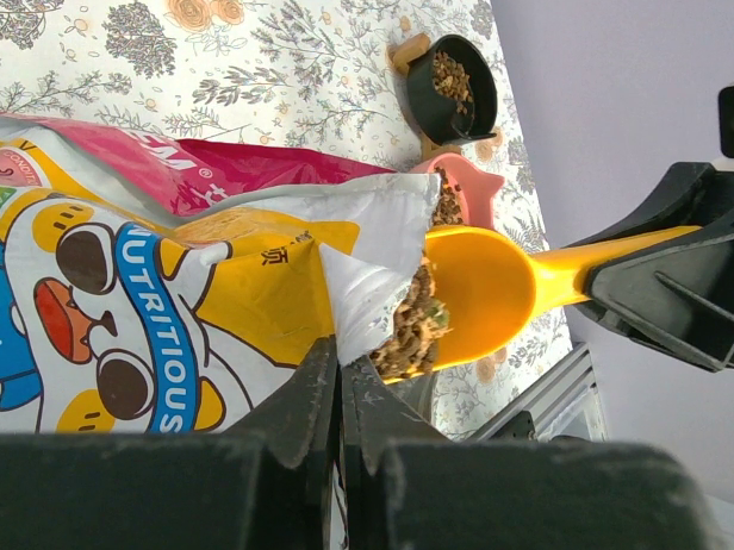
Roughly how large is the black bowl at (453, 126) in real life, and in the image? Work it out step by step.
Real size ≈ 12.4 cm
Opposite edges: (440, 39), (461, 142)
Size in the image = √((461 - 440)² + (142 - 39)²) = 105 px
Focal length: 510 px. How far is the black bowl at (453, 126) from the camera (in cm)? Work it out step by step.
Depth = focal length × real size / size in the image = 510 × 12.4 / 105 = 60.2 cm
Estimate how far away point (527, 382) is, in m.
0.738
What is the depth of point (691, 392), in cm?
76.5
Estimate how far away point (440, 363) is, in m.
0.220
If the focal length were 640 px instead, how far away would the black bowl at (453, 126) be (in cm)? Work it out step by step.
Depth = focal length × real size / size in the image = 640 × 12.4 / 105 = 75.6 cm
